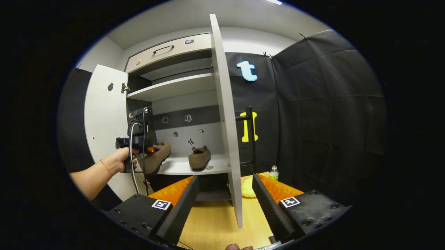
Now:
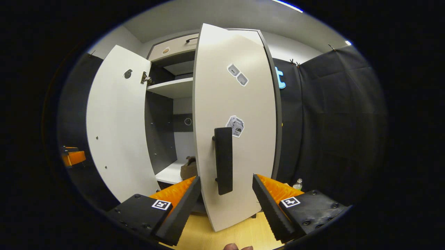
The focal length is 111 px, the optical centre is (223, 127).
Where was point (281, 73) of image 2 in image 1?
[252, 67]
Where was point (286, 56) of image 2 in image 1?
[259, 49]
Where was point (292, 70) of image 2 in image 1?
[265, 62]
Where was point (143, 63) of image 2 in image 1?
[121, 76]
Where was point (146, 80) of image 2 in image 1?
[126, 90]
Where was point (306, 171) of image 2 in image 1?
[289, 159]
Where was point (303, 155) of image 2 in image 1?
[283, 143]
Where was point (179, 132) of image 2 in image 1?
[160, 130]
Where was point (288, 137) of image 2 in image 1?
[264, 127]
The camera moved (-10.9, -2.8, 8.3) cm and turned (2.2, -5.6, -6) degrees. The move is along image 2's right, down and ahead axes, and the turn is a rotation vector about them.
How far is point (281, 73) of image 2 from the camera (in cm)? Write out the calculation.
In image 1: (252, 67)
Lens distortion: too large to triangulate
Depth by eye ≈ 94.5 cm
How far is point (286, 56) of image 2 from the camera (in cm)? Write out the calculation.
In image 1: (259, 49)
Lens distortion: too large to triangulate
Depth by eye ≈ 96.3 cm
